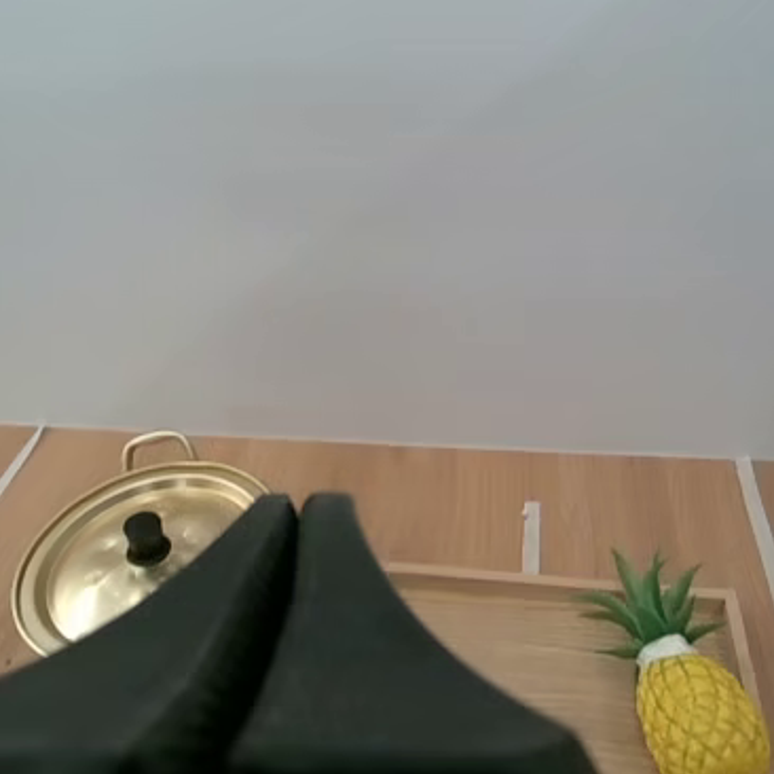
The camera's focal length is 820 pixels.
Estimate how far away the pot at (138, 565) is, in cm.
51.9
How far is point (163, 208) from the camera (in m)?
0.615
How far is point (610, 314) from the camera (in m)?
0.600
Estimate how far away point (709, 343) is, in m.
0.599
